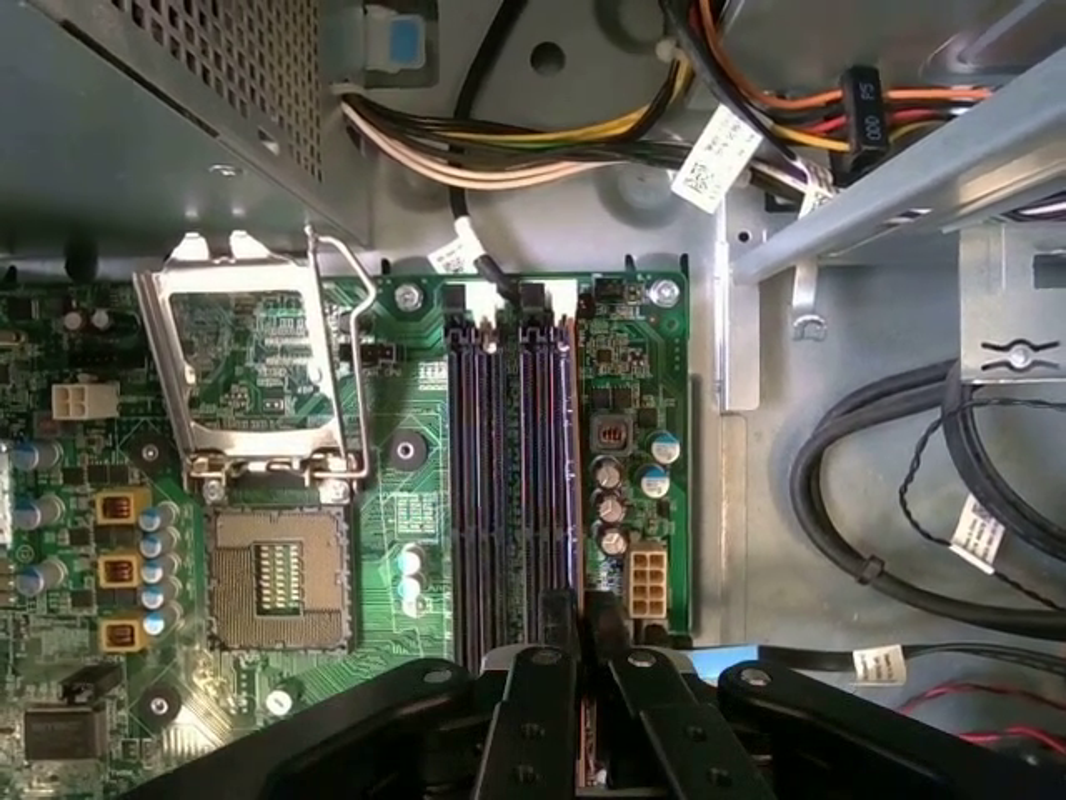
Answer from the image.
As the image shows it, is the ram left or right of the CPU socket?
Right.
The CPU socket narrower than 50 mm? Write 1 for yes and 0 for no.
1
